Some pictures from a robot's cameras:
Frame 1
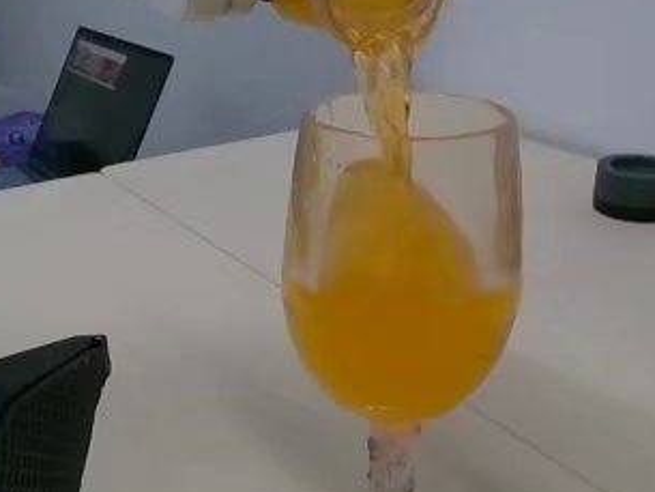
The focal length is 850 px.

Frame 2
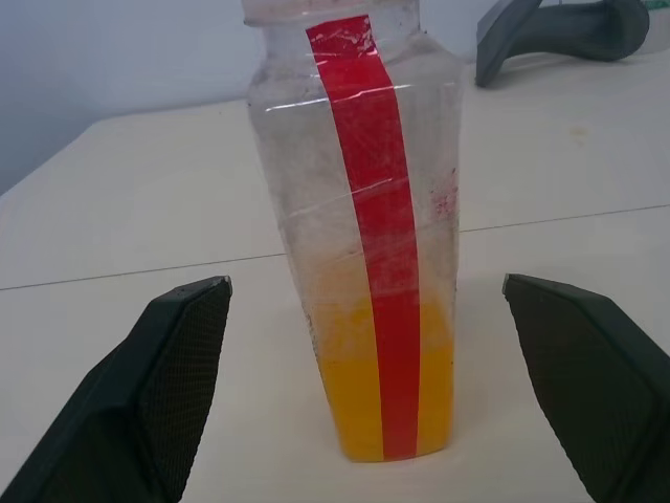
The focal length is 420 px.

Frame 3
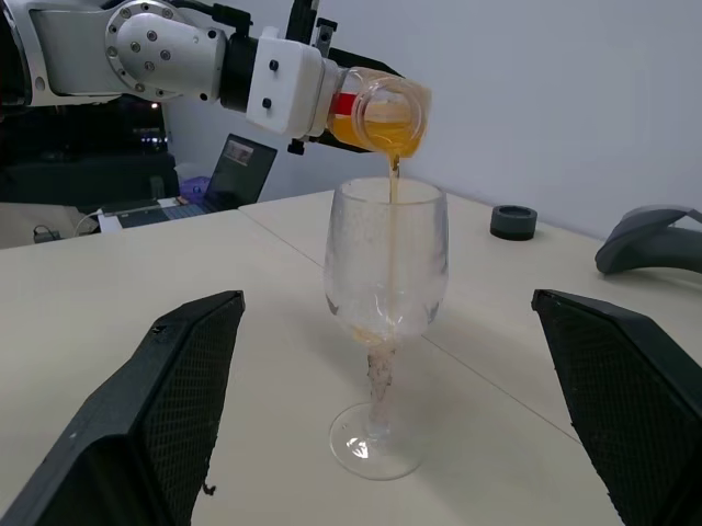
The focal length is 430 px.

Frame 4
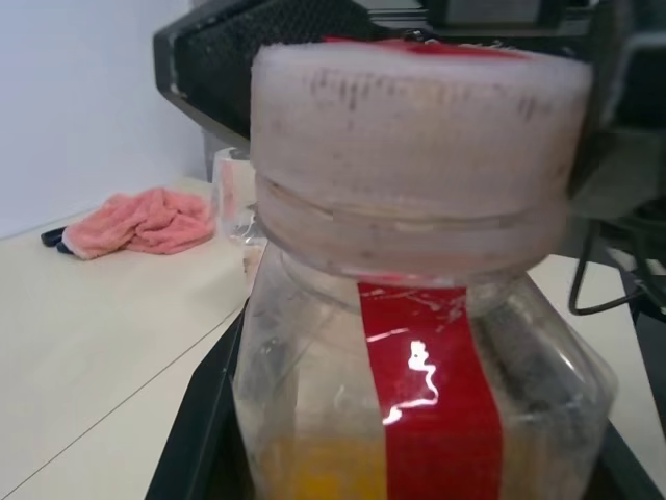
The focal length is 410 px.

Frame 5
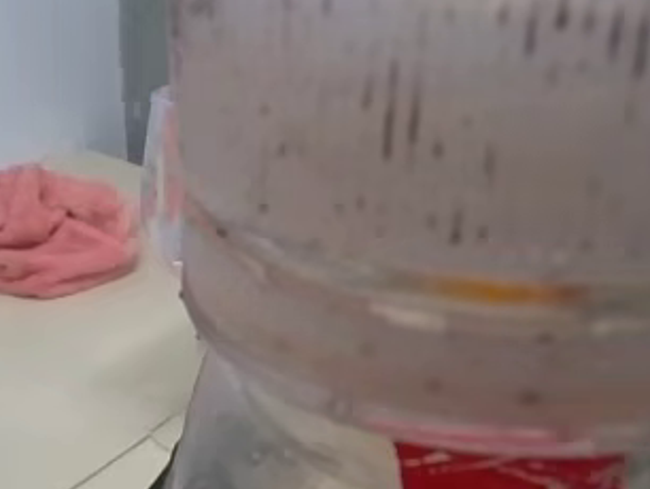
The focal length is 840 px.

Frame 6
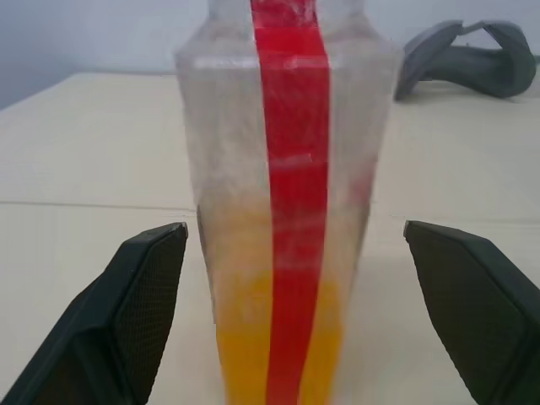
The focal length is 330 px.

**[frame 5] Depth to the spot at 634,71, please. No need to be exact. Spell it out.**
Fifty-six millimetres.

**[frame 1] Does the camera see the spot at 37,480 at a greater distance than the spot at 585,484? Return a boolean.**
False

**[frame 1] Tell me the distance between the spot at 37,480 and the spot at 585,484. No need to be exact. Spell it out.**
Three hundred eleven millimetres.

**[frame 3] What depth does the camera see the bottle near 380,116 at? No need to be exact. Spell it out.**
Two hundred thirty-four millimetres.

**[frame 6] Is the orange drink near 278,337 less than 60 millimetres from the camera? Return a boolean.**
False

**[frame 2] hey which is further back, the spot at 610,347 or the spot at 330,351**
The spot at 330,351.

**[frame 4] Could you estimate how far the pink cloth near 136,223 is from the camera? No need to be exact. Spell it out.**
Five hundred fifty-five millimetres.

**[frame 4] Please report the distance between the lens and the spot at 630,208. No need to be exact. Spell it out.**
Seventy-one millimetres.

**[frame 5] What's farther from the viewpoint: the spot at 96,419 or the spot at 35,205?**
The spot at 35,205.

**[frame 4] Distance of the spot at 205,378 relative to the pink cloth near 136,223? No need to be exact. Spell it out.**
Five hundred forty-nine millimetres.

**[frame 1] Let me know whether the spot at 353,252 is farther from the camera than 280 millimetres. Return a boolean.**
False

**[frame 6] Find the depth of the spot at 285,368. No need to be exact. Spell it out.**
Eighty-seven millimetres.

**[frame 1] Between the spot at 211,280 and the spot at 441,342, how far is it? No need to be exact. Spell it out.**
Three hundred thirty millimetres.

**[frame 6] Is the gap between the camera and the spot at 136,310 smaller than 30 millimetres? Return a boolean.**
False

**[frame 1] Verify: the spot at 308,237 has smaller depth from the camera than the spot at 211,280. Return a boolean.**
True

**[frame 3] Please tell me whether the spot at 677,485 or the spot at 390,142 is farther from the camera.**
The spot at 390,142.

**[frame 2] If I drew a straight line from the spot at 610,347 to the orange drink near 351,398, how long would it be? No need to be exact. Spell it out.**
Seventy-nine millimetres.

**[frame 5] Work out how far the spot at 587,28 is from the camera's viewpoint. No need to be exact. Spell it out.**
Fifty-four millimetres.

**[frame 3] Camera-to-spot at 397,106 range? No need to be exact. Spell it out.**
Two hundred thirty-two millimetres.

